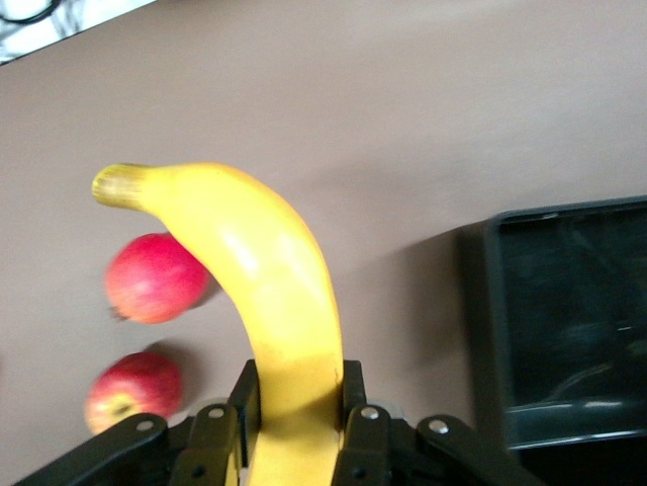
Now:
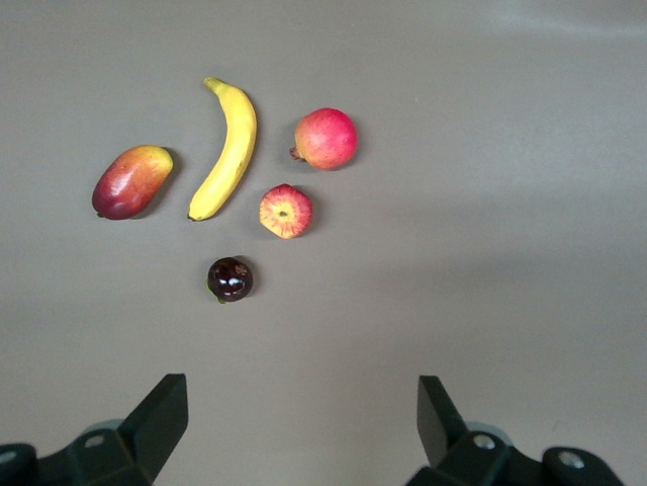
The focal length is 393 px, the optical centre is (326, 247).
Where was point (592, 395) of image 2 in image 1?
out of view
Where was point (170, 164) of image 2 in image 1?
out of view
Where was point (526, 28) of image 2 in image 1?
[385, 33]
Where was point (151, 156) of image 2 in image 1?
out of view
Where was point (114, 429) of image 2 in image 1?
on the gripper
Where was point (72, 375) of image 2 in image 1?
out of view
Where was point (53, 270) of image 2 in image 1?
out of view
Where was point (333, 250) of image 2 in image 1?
hidden
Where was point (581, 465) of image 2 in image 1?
on the gripper
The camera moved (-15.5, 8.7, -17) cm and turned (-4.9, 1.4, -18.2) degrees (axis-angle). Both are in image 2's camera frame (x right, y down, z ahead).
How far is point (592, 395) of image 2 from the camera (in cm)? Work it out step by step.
In image 1: out of view, so can't triangulate
Depth by eye: about 58.1 cm
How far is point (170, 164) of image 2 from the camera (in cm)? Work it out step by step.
In image 1: out of view, so can't triangulate
Depth by eye: about 51.6 cm
